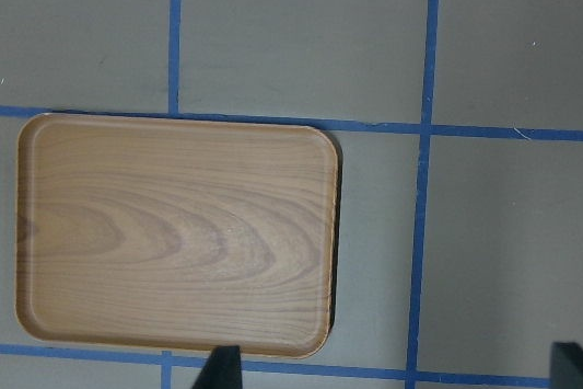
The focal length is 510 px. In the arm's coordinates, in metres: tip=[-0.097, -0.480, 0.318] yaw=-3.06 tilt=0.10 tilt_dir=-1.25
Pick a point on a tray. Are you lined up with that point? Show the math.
Tray: at (175, 235)
Going straight down, the gripper lands at: (377, 228)
Error right in the picture ≈ -0.198 m
Error up in the picture ≈ -0.002 m
Picture right, in the arm's axes = (cos(yaw), sin(yaw)) = (cos(-3.06), sin(-3.06)) = (-0.997, -0.082)
Picture up, in the arm's axes = (-sin(yaw), cos(yaw)) = (0.082, -0.997)
Move = error right × picture right + error up × picture up = -0.198 × (-0.997, -0.082) + (-0.002) × (0.082, -0.997) = (0.197, 0.018) m
Goal = tip + move = (-0.097, -0.480) + (0.197, 0.018) = (0.100, -0.462) m
Distance to move = √(0.197² + 0.018²) = 0.198 m
Lined up (within 0.02 m)? 0.198 ≥ 0.02, so no
